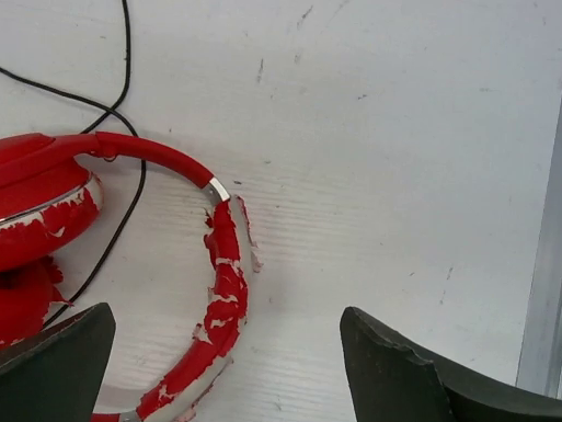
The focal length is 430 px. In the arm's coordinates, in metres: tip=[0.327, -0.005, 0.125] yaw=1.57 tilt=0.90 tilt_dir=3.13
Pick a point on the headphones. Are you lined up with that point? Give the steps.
Headphones: pixel (4, 207)
Spot straight below the gripper: (230, 301)
Gap right in the picture ≈ -0.099 m
Gap up in the picture ≈ 0.043 m
Picture right, in the arm's axes = (cos(yaw), sin(yaw)) = (cos(1.57), sin(1.57)) = (0.001, 1.000)
Picture up, in the arm's axes = (-sin(yaw), cos(yaw)) = (-1.000, 0.001)
Move = gap right × picture right + gap up × picture up = -0.099 × (0.001, 1.000) + 0.043 × (-1.000, 0.001) = (-0.043, -0.099) m
Target = tip + move = (0.327, -0.005) + (-0.043, -0.099) = (0.284, -0.104) m
Length of the move = √((-0.043)² + (-0.099)²) = 0.108 m
Lined up (within 0.02 m)? 0.108 ≥ 0.02, so no
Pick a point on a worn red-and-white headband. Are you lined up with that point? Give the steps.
Worn red-and-white headband: pixel (227, 297)
Spot straight below the gripper: (230, 301)
Gap right in the picture ≈ -0.002 m
Gap up in the picture ≈ 0.002 m
Picture right, in the arm's axes = (cos(yaw), sin(yaw)) = (cos(1.57), sin(1.57)) = (0.001, 1.000)
Picture up, in the arm's axes = (-sin(yaw), cos(yaw)) = (-1.000, 0.001)
Move = gap right × picture right + gap up × picture up = -0.002 × (0.001, 1.000) + 0.002 × (-1.000, 0.001) = (-0.002, -0.002) m
Target = tip + move = (0.327, -0.005) + (-0.002, -0.002) = (0.325, -0.007) m
Length of the move = √((-0.002)² + (-0.002)²) = 0.003 m
Lined up (within 0.02 m)? 0.003 < 0.02, so yes
